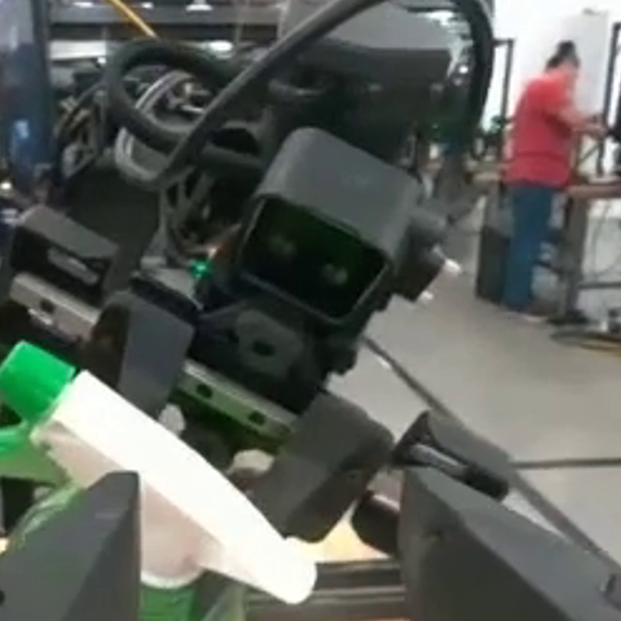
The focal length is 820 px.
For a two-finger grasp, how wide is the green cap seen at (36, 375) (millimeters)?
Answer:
roughly 15 millimeters
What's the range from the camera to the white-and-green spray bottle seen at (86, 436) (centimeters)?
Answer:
roughly 18 centimeters
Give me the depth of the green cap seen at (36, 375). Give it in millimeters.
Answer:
roughly 183 millimeters
